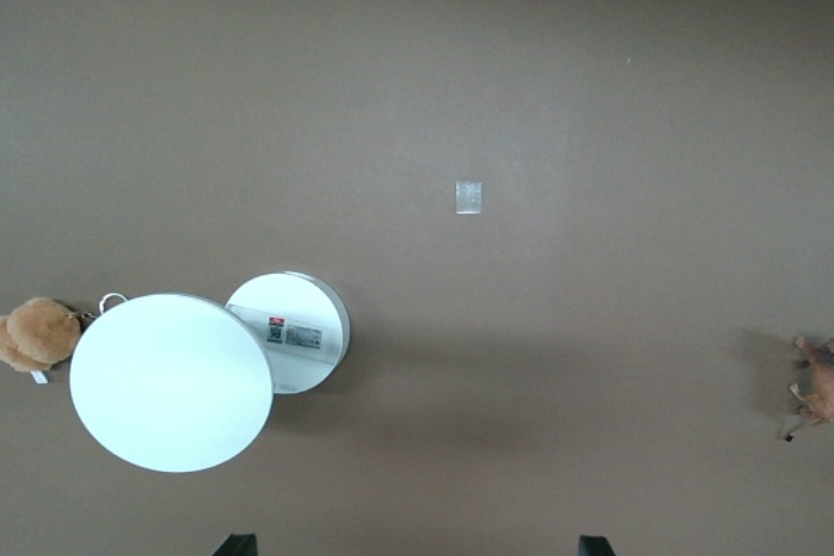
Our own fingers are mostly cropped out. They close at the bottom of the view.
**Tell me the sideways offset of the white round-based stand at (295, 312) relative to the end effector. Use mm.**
left 141 mm

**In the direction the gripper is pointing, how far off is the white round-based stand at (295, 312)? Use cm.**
36.0 cm

